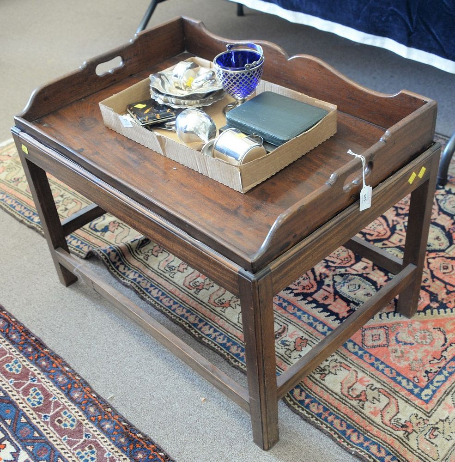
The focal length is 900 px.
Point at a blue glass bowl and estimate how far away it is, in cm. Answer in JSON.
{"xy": [239, 70], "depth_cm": 183.4}
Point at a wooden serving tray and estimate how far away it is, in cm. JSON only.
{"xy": [209, 198], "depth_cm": 171.0}
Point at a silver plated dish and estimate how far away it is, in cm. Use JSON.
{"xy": [187, 102], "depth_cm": 195.4}
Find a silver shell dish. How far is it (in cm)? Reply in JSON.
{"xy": [189, 95], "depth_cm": 194.9}
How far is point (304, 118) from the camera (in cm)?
179.6
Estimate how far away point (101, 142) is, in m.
1.889
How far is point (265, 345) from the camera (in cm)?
164.9
